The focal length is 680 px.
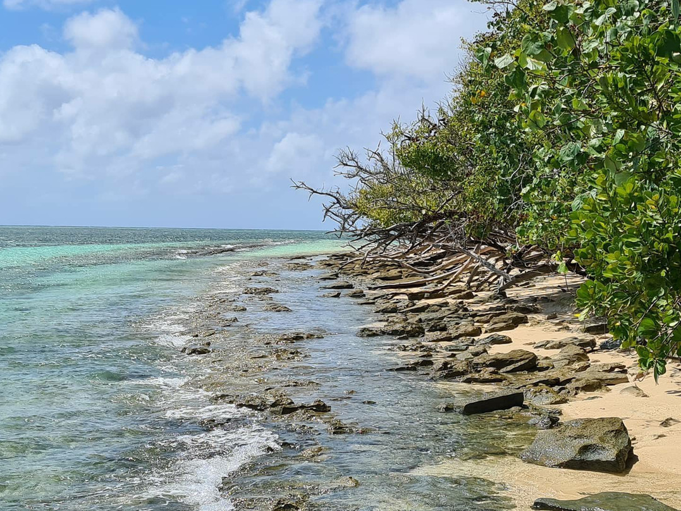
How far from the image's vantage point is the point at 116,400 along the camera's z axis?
34.5ft

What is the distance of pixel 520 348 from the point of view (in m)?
13.5

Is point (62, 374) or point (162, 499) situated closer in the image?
point (162, 499)

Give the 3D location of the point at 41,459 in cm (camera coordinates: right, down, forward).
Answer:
(-343, 234, 783)

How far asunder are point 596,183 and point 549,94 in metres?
0.78

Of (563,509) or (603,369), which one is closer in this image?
(563,509)

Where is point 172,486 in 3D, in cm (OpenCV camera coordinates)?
(-167, 230, 680)

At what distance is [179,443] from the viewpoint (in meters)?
8.16

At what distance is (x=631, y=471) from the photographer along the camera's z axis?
6.73m

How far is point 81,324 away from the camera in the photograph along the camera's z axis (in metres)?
19.0

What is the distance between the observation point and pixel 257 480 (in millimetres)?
6856

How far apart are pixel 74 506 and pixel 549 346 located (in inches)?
368

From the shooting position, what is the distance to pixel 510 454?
7.42m

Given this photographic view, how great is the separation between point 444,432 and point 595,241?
10.5 ft

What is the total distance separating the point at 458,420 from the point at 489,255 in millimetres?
16615

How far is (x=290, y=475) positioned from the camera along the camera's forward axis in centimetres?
698

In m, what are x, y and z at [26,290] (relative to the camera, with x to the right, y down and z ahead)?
(-13.18, 1.48, 28.73)

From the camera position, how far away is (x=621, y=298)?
17.5ft

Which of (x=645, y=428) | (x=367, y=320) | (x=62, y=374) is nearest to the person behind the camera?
(x=645, y=428)

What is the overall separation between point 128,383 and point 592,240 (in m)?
8.18

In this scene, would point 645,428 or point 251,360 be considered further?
point 251,360

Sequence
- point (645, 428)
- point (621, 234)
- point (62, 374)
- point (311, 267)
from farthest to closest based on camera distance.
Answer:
point (311, 267) > point (62, 374) > point (645, 428) > point (621, 234)

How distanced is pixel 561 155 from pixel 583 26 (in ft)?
3.00
